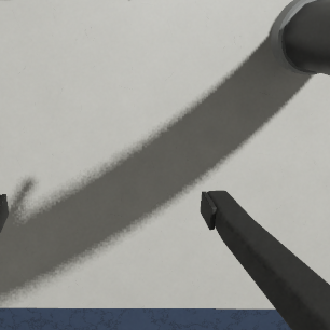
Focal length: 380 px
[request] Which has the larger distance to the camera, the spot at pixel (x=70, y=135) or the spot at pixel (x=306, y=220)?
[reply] The more distant is the spot at pixel (x=306, y=220).
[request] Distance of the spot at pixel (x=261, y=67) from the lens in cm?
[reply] I'd estimate 47.8 centimeters.
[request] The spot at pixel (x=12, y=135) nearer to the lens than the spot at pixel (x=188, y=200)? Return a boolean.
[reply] True
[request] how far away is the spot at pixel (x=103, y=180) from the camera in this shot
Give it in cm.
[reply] That's 48.9 centimeters.
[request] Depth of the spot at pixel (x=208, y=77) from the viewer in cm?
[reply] It's 46.7 centimeters away.
